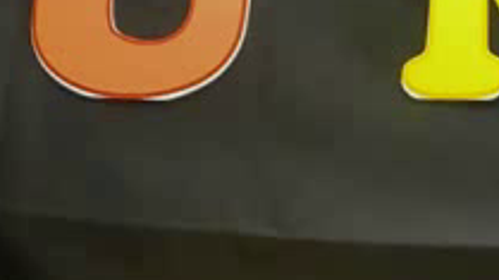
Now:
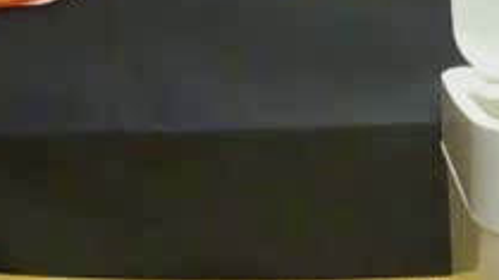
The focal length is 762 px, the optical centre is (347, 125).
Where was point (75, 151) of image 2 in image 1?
[182, 246]
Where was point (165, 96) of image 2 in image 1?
[279, 201]
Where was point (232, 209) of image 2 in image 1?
out of view
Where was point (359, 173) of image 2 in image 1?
out of view
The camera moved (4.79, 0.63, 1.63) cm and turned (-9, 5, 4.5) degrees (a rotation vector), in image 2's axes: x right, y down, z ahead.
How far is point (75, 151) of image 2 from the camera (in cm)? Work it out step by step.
Same point in image 1: (182, 246)
Lens distortion: too large to triangulate
Estimated depth ≈ 74.2 cm
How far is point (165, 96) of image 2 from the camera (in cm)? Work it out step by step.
Same point in image 1: (279, 201)
Lens distortion: too large to triangulate
Estimated depth ≈ 74.5 cm
